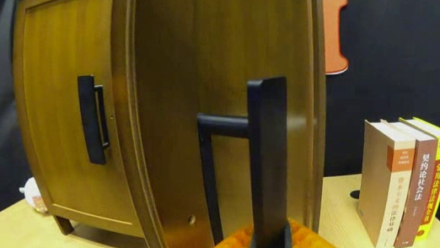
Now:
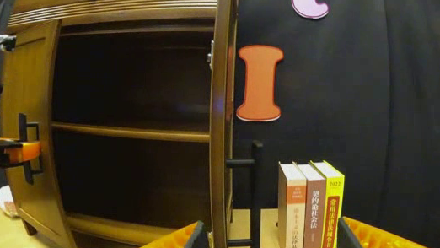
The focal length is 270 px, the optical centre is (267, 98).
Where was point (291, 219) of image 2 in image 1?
[393, 191]
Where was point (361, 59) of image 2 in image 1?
[428, 8]
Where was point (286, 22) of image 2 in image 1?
out of view
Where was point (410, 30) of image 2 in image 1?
out of view
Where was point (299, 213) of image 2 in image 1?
[404, 183]
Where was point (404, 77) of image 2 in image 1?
out of view
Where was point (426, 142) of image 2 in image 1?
out of view
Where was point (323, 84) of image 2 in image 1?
[392, 35]
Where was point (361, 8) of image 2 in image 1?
out of view
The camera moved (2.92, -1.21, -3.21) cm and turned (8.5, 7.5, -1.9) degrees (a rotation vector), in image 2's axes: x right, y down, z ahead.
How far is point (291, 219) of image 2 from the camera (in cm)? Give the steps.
Match in image 1: (393, 191)
Lens distortion: too large to triangulate
Estimated depth ≈ 14.1 cm
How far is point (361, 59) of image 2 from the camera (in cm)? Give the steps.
Match in image 1: (428, 8)
Lens distortion: too large to triangulate
Estimated depth ≈ 29.1 cm
